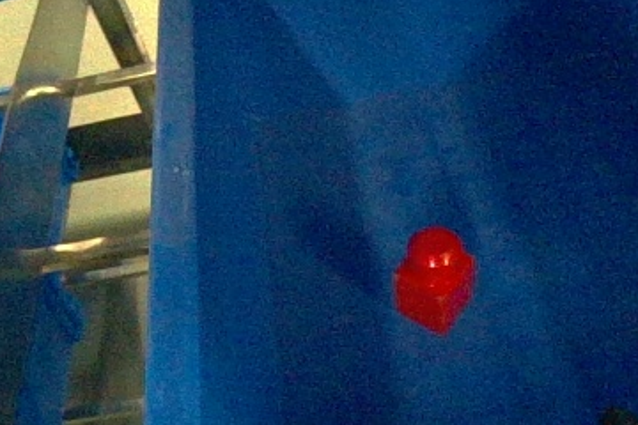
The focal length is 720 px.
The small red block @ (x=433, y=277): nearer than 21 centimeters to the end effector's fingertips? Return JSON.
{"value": false}
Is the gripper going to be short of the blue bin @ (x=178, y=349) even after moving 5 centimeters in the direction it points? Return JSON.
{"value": true}
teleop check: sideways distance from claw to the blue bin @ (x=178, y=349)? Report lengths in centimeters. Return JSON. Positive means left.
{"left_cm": 2.6}
